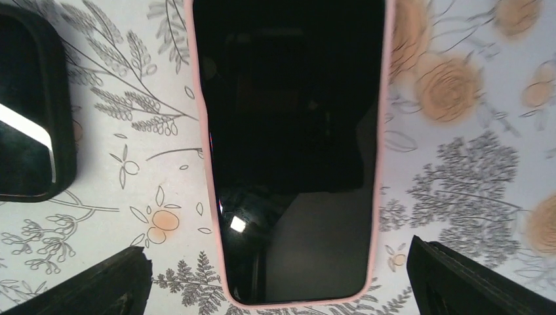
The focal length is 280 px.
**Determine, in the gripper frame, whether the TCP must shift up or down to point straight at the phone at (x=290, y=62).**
up

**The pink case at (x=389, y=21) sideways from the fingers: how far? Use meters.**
right 0.04 m

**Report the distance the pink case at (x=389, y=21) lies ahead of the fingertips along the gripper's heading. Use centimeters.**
around 5 cm

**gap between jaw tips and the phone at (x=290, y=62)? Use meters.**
around 0.07 m

